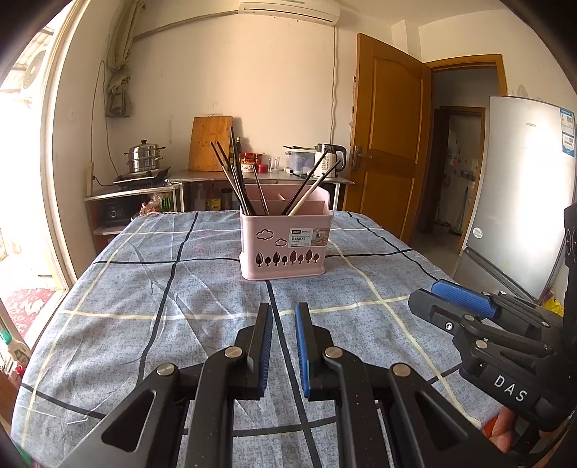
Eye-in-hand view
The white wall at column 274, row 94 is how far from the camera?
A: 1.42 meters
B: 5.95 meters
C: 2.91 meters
A

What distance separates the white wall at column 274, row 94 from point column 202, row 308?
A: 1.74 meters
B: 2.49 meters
A

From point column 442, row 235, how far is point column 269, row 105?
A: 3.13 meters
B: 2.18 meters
A

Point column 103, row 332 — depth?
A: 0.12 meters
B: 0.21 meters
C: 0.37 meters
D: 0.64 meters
B

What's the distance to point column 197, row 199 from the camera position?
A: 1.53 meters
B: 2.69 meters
A

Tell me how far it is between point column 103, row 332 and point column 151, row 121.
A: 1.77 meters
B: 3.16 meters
A

